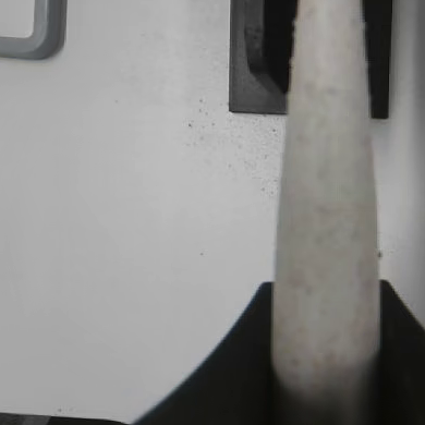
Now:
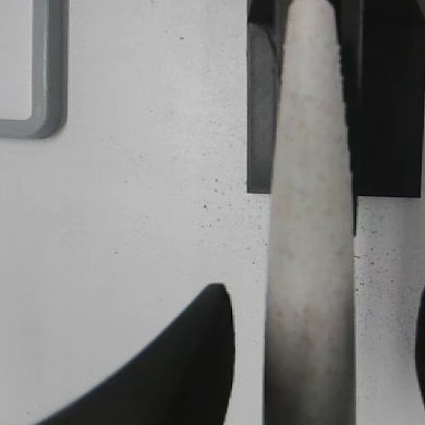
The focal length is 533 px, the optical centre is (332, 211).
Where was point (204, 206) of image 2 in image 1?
[189, 125]
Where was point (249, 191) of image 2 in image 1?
[230, 111]
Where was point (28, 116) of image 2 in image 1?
[29, 34]
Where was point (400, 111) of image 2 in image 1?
[370, 39]
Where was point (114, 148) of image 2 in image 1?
[107, 69]
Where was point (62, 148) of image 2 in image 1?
[59, 68]
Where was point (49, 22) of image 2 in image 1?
out of view
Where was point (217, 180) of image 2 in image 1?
[201, 101]
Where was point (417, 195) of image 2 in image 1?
[385, 117]
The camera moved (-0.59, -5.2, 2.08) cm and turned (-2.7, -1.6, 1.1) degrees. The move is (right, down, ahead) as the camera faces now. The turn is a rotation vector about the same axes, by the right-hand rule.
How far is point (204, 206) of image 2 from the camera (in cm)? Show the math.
Match in image 1: (189, 125)
Lens distortion: small
Corrected for the turn = (189, 125) rotated by (2.7, 1.6, -1.1) degrees = (202, 102)
Parallax in y = 102 - 206 = -104 px
Pixels from centre = 102 - 211 = -109 px
Depth = (focal length · move down - pixels from centre · move ahead) / parallax = (533 · (-5.2) - (-109) · 2.08) / (-104) = (-2771.6 - (-226.72)) / (-104) = -2544.88 / (-104) = 24.5 cm
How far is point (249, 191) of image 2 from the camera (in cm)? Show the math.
Match in image 1: (230, 111)
Lens distortion: small
Corrected for the turn = (230, 111) rotated by (2.7, 1.6, -1.1) degrees = (242, 87)
Parallax in y = 87 - 191 = -104 px
Pixels from centre = 87 - 211 = -124 px
Depth = (focal length · move down - pixels from centre · move ahead) / parallax = (533 · (-5.2) - (-124) · 2.08) / (-104) = (-2771.6 - (-257.92)) / (-104) = -2513.68 / (-104) = 24.2 cm
